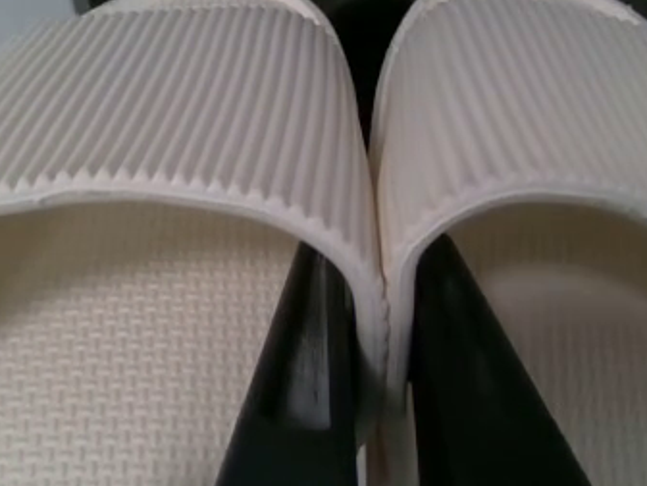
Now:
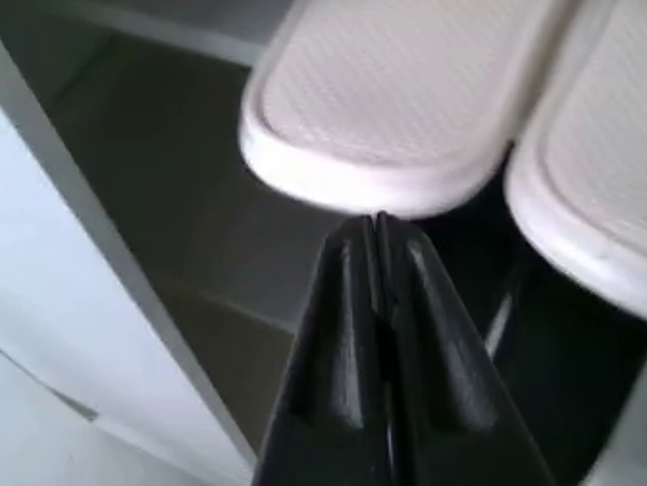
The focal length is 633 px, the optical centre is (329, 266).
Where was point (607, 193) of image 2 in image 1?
moved
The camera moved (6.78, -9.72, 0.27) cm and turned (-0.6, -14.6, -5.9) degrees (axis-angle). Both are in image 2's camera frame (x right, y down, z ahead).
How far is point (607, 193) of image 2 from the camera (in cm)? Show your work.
Match in image 1: it moved, so can't triangulate
Depth by eye: about 14.7 cm
